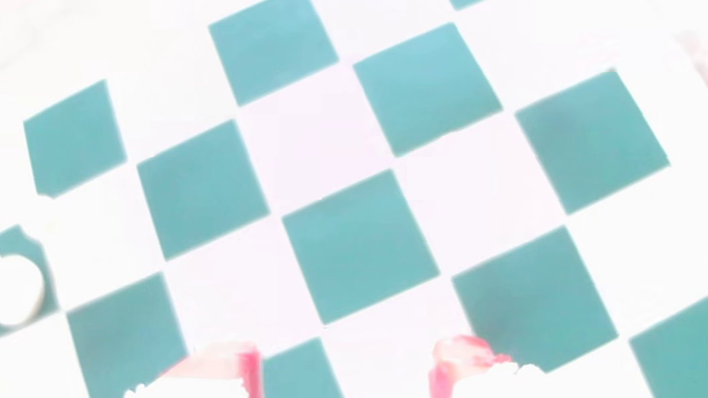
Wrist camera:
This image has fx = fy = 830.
Depth check: is the surface at (x=216, y=14) in front of the surface at (x=322, y=252) from the camera's point of view?
(A) No (B) Yes
Answer:
A
How far back from the lens is the surface at (x=447, y=313)?
(A) 76.7 centimeters (B) 22.2 centimeters (C) 41.3 centimeters
Answer:
B
what is distance between the surface at (x=126, y=189) and the surface at (x=216, y=14)
(A) 11.2 centimeters (B) 18.8 centimeters (C) 6.7 centimeters (D) 31.6 centimeters
Answer:
C
I want to know how far the surface at (x=475, y=94) is from the camera.
(A) 24.3 centimeters (B) 5.7 centimeters (C) 9.2 centimeters (D) 15.0 centimeters
Answer:
A
Where along the depth axis is the surface at (x=171, y=110), counting from the camera?
(A) 12.4 centimeters (B) 18.0 centimeters (C) 25.9 centimeters
Answer:
C
Report the depth value at the surface at (x=126, y=189).
(A) 41.6 centimeters (B) 25.2 centimeters
Answer:
B
